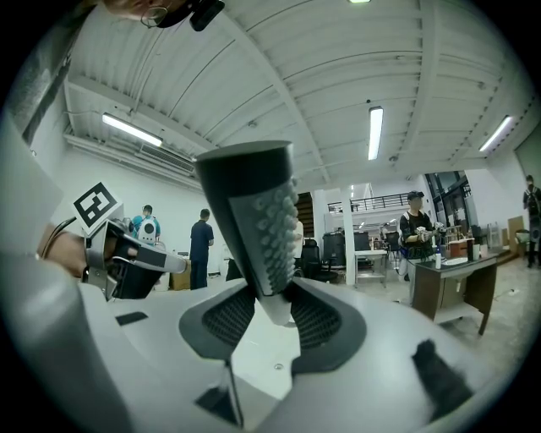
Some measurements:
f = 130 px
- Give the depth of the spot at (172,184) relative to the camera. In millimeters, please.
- 2895 mm
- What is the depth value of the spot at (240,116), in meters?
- 1.651 m
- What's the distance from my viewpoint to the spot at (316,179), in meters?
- 3.585 m
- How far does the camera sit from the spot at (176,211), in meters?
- 2.965 m
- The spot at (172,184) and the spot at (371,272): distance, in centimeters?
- 564.1 cm
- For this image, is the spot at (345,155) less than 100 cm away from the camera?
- nope
